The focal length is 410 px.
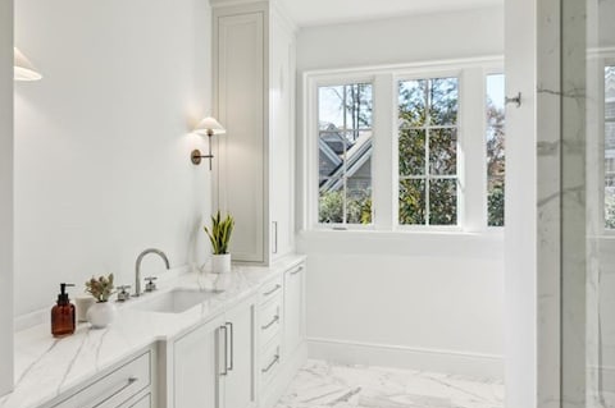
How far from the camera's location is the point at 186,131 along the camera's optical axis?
8.66ft

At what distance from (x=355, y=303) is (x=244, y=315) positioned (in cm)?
135

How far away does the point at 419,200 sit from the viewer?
10.6 feet

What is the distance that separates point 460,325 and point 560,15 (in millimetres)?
2338

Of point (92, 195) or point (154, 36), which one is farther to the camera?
point (154, 36)

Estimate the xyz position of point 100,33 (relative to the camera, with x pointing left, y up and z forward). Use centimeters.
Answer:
(96, 79, 192)

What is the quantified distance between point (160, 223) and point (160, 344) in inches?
40.0

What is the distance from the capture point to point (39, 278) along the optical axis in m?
1.64

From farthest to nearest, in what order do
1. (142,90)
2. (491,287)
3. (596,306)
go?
(491,287)
(142,90)
(596,306)

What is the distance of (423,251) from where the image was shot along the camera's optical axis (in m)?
3.13

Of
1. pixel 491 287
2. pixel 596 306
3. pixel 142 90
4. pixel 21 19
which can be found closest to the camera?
pixel 596 306

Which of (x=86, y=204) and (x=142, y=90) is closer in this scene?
(x=86, y=204)

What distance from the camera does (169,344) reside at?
1514 millimetres

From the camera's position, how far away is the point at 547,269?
1.37m

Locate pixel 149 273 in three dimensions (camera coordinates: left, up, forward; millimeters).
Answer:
(859, -374, 2292)

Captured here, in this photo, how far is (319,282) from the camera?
338 centimetres

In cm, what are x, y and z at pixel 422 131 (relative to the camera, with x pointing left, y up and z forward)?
(-90, 57, 321)

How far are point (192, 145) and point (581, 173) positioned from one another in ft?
7.11

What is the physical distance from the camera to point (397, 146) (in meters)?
3.26

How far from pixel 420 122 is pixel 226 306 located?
210cm

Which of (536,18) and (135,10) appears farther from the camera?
(135,10)

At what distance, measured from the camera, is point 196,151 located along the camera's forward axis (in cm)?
273

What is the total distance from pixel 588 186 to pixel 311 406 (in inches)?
82.5
